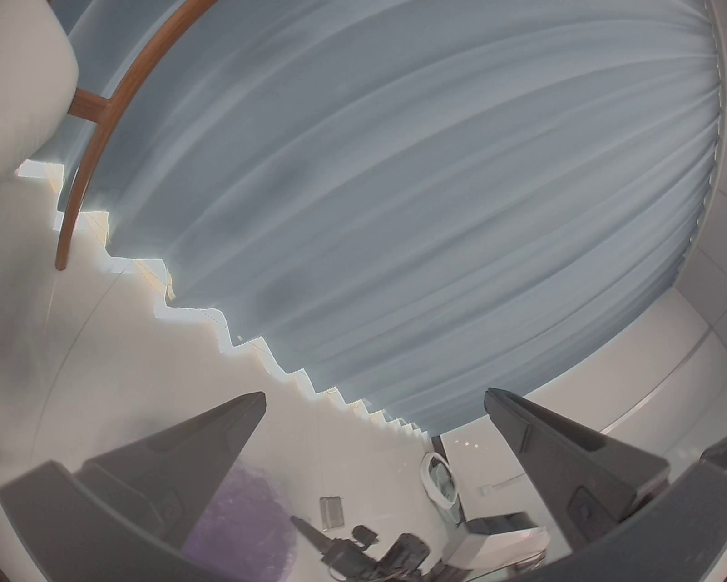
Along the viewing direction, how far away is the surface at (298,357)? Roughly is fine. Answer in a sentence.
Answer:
The camera sees the surface at (298,357) at a depth of 77 cm.
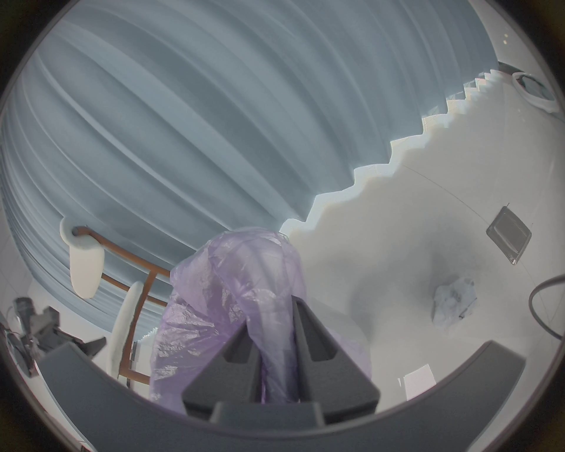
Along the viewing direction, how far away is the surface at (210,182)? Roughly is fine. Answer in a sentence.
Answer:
The camera sees the surface at (210,182) at a depth of 48 cm.
